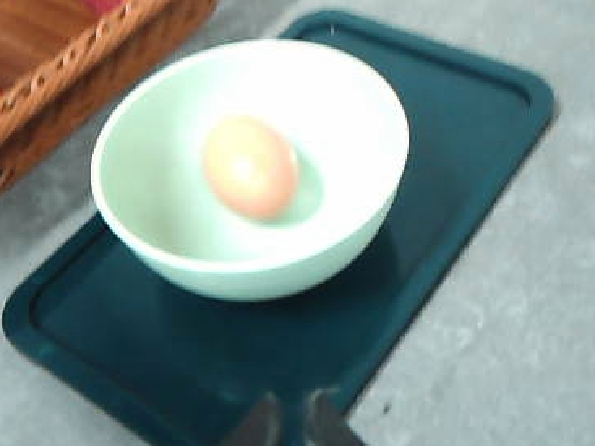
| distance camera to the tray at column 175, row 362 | 31.6 centimetres. |
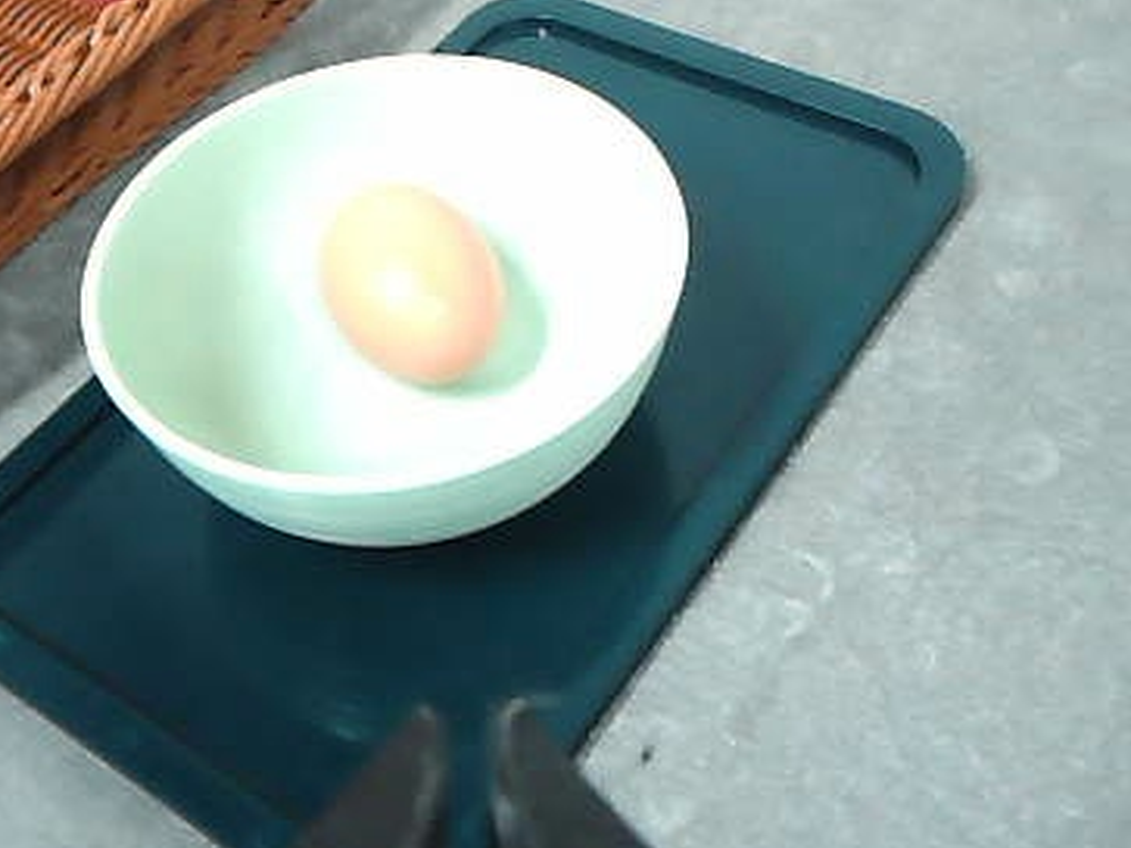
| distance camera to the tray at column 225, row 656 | 31.9 centimetres. |
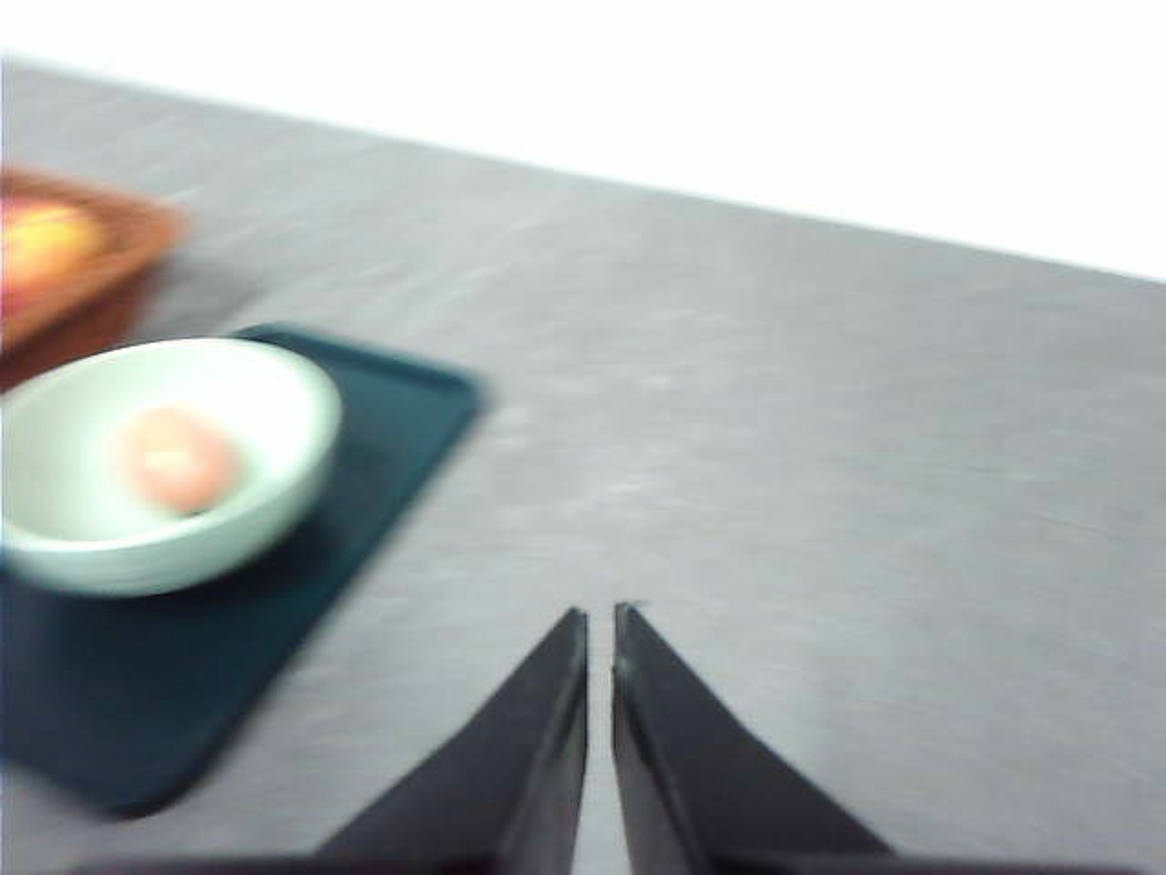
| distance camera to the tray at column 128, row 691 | 30.5 centimetres. |
